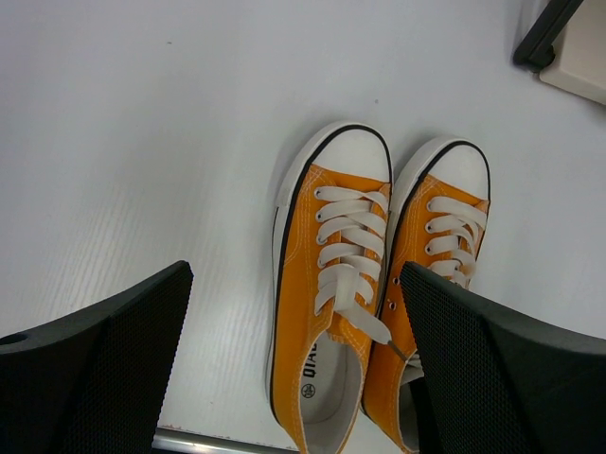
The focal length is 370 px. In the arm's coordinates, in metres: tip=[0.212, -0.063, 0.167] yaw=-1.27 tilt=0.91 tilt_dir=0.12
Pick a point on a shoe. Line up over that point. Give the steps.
Shoe: at (440, 200)
Spot straight below the gripper: (253, 253)
Error right in the picture: about 0.137 m
Error up in the picture: about 0.041 m
Picture right, in the arm's axes = (cos(yaw), sin(yaw)) = (cos(-1.27), sin(-1.27)) = (0.296, -0.955)
Picture up, in the arm's axes = (-sin(yaw), cos(yaw)) = (0.955, 0.296)
Move = error right * picture right + error up * picture up = 0.137 * (0.296, -0.955) + 0.041 * (0.955, 0.296) = (0.080, -0.119) m
Target = tip + move = (0.212, -0.063) + (0.080, -0.119) = (0.292, -0.182) m
Length of the move = sqrt(0.080^2 + (-0.119)^2) = 0.143 m
Lined up before the move (within 0.02 m)? 0.143 >= 0.02, so no
